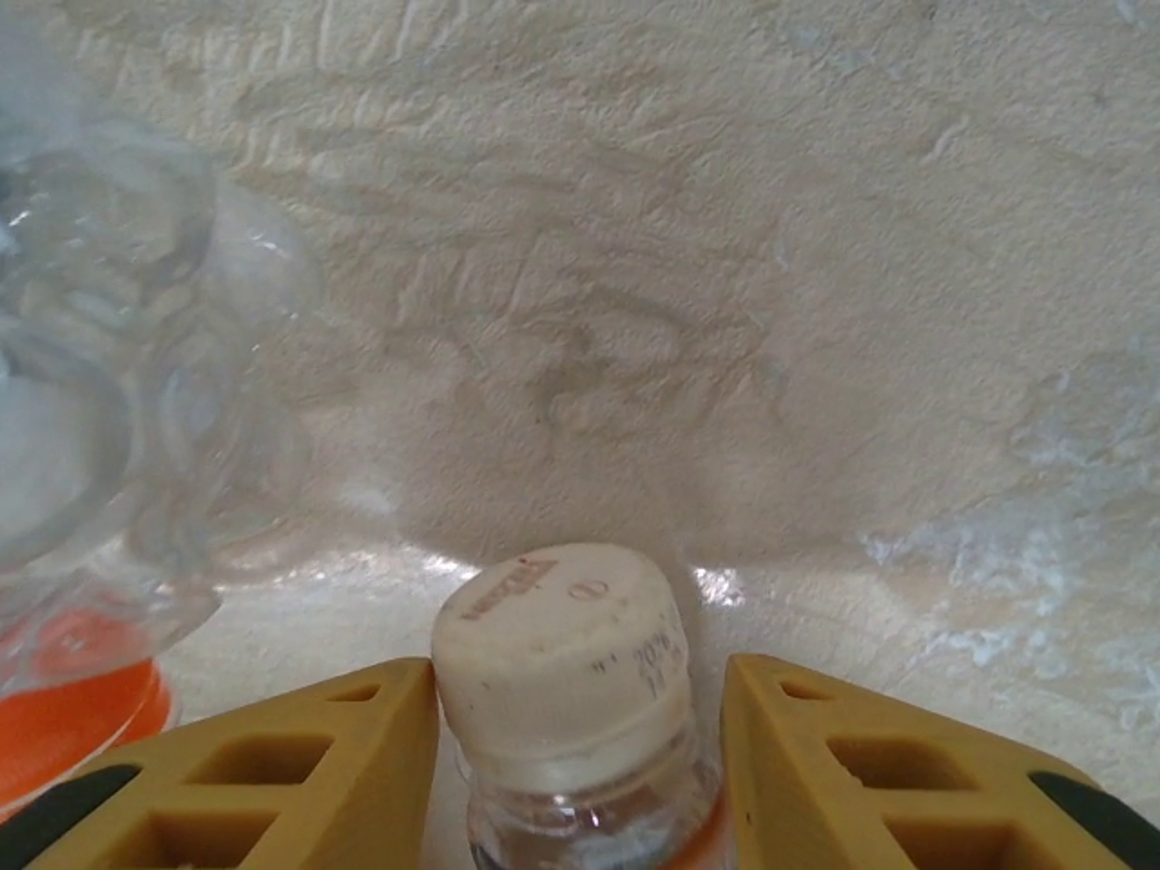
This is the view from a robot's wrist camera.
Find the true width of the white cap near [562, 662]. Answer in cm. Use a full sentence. The real width of the white cap near [562, 662] is roughly 3.1 cm.
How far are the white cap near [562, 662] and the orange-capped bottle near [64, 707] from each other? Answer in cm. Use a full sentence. The segment joining the white cap near [562, 662] and the orange-capped bottle near [64, 707] has a length of 5.4 cm.
